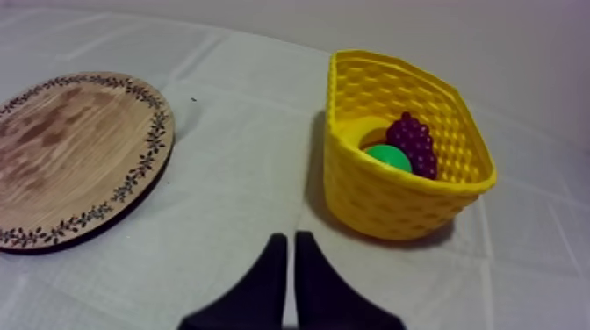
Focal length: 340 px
farther object (the surface at (88, 26) | the surface at (329, 247))	the surface at (88, 26)
est. distance the surface at (408, 226) to the surface at (463, 286)	4 inches
the surface at (463, 286) distance from viewpoint	12 inches
measured depth of the surface at (426, 98)	17 inches
depth to the surface at (408, 226)	12 inches
the surface at (420, 152) camera depth	15 inches
the surface at (535, 221) range from camera	16 inches
